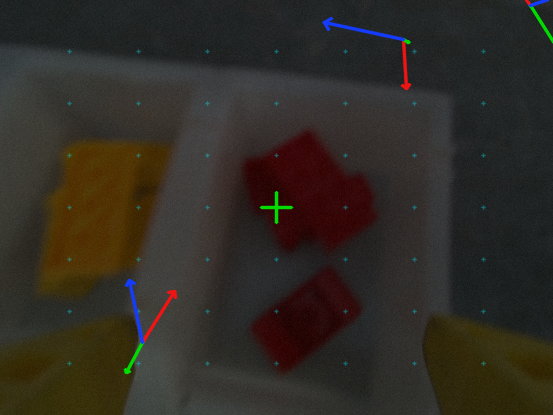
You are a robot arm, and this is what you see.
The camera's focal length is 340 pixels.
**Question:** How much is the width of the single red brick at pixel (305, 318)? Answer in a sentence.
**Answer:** The breadth of the single red brick at pixel (305, 318) is about 3.2 centimetres.

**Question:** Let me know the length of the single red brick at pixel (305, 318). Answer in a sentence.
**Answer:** In real life, the single red brick at pixel (305, 318) is about 5.7 centimetres long.

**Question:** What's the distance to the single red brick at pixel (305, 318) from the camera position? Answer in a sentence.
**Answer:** Along the camera's viewing axis, the single red brick at pixel (305, 318) is 18.7 centimetres out.

